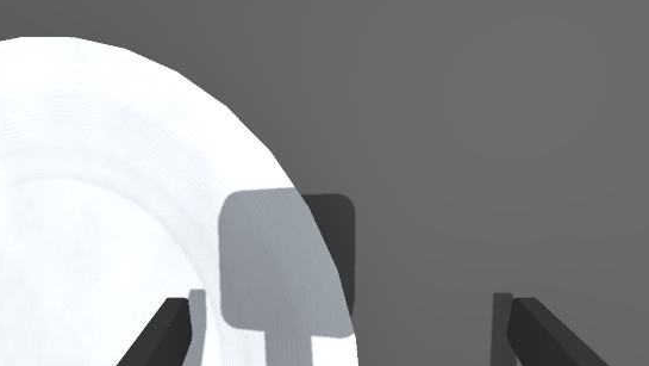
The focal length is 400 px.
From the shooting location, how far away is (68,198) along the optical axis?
0.15 m

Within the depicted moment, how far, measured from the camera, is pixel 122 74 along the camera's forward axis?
137 millimetres

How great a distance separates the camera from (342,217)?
0.14 m

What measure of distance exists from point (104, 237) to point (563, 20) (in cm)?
17.8

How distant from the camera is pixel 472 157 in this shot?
133 mm

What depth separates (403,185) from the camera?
0.14 m

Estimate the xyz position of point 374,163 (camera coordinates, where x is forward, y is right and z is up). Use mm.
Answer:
(139, 17, 7)

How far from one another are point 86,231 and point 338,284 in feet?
0.34

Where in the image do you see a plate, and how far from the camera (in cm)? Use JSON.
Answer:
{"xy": [113, 230], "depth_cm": 15.2}

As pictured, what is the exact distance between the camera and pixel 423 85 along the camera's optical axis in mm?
136

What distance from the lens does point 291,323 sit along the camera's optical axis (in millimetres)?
131

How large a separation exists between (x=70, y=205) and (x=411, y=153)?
0.13 m

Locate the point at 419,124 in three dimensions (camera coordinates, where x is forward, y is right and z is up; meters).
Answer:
(0.136, 0.032, 0.020)

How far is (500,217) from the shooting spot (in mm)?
132

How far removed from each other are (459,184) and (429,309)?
4.3 cm
